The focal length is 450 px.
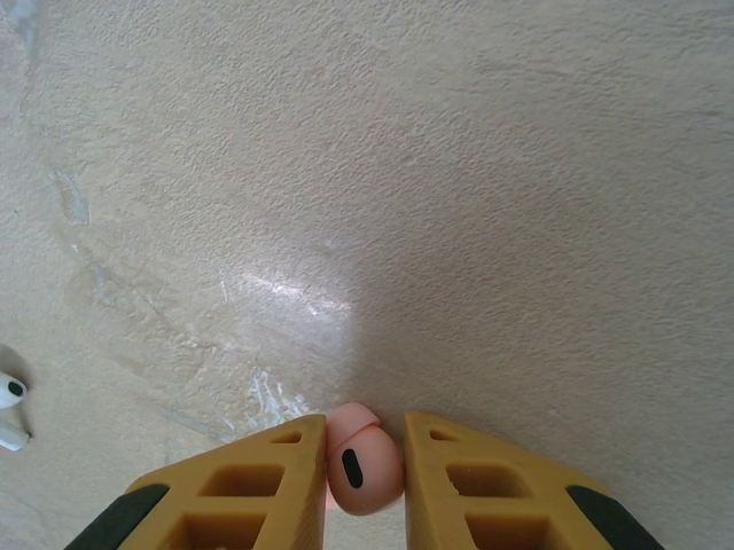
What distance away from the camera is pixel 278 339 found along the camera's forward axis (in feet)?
0.326

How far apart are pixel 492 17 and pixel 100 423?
14.7 cm

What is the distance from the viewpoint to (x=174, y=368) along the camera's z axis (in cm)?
11.5

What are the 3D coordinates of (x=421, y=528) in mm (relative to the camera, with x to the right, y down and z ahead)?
(9, 38, 67)

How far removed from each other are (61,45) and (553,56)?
0.098 metres

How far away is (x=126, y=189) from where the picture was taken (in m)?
0.101

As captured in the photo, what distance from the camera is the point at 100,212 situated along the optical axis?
107mm

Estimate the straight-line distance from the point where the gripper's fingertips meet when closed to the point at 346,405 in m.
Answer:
0.008

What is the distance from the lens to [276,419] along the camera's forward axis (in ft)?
0.353

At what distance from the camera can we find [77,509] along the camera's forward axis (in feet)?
0.522

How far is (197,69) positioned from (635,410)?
0.327ft

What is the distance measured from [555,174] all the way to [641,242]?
16 millimetres

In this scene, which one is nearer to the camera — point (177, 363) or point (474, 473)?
point (474, 473)

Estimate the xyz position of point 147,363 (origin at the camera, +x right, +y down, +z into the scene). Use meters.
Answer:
(-0.057, 0.024, 0.119)

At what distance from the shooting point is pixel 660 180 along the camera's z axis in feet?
0.209

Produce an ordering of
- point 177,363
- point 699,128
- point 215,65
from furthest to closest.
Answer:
1. point 177,363
2. point 215,65
3. point 699,128

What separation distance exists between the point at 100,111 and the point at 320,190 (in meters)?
0.054

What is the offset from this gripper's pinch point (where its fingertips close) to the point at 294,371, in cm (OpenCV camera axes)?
(-1.6, -1.2, 0.7)

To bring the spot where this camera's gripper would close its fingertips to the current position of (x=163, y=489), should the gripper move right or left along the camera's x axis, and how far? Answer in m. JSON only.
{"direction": "left", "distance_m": 0.029}

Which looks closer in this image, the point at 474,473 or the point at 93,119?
the point at 474,473

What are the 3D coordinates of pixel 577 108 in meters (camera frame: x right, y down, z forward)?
(0.031, -0.024, 0.065)

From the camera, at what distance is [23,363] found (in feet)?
0.463

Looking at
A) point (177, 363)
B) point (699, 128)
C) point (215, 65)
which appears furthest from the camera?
point (177, 363)

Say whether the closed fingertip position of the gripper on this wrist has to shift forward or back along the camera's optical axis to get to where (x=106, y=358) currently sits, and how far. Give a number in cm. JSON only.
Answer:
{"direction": "forward", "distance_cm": 3.1}

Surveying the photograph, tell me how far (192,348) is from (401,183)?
0.068 meters

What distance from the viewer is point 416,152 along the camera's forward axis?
7.5cm
